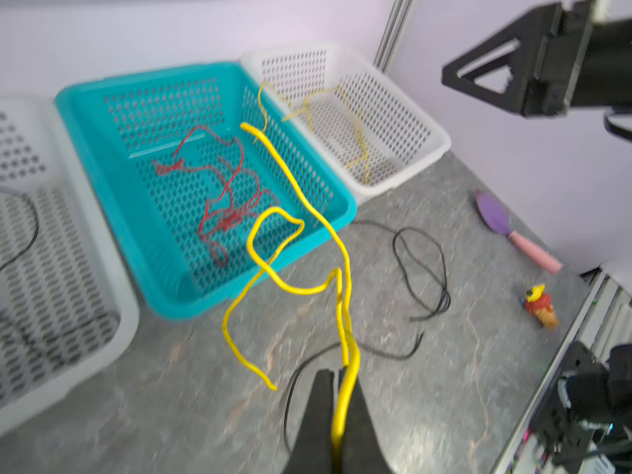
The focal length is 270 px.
<question>what is distance of the surface at (391, 345) to the camera
A rough figure will do. Spell it out.</question>
<answer>thirty-nine centimetres</answer>
<question>Any teal perforated plastic basket in view? Return a boolean.</question>
<answer>true</answer>
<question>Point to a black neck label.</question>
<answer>not found</answer>
<question>I'd like to know which is nearer the camera: the surface at (423, 41) or the surface at (312, 449).</question>
<answer>the surface at (312, 449)</answer>
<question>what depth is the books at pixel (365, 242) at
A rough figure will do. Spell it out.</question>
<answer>not in the image</answer>
